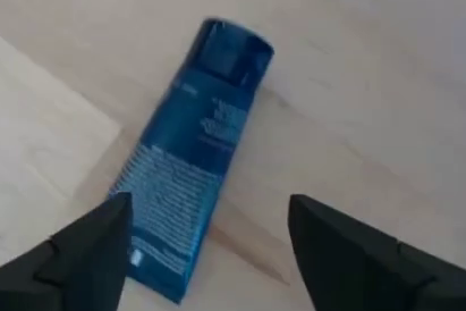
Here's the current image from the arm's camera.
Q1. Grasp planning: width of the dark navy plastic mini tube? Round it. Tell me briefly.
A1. 3 cm, roughly.

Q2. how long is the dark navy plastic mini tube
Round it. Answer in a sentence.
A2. It comes to about 10 cm.

